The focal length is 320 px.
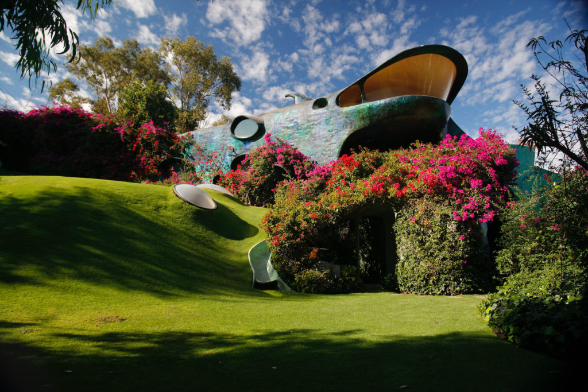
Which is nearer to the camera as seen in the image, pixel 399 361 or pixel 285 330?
pixel 399 361

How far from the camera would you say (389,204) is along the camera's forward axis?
8.81 m

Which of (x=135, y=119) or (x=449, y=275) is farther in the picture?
(x=135, y=119)

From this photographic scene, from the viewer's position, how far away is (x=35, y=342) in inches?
130

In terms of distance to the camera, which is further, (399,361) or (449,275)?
(449,275)

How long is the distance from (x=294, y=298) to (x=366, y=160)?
587 centimetres

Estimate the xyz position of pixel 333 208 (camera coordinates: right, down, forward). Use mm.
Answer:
(1056, 334, 8352)

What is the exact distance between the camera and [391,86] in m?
15.8

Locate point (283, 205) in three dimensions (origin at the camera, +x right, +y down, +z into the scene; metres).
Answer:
(-0.28, 0.25, 8.75)

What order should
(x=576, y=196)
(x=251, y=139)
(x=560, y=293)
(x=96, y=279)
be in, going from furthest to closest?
(x=251, y=139)
(x=96, y=279)
(x=560, y=293)
(x=576, y=196)

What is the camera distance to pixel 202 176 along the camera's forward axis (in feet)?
63.6

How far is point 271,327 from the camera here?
173 inches

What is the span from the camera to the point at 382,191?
8.15 meters

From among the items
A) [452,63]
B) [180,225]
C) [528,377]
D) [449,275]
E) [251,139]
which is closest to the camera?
[528,377]

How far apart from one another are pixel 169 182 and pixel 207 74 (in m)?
19.4

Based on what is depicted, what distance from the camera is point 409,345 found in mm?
3598

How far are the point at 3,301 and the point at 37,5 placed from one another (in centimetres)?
403

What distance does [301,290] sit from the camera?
7.74 metres

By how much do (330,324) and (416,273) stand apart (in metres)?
3.78

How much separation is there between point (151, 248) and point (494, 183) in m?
8.40

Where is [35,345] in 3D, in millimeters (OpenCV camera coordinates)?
(-2642, 1534, 3230)

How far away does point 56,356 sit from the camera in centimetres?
303

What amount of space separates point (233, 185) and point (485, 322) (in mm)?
14486
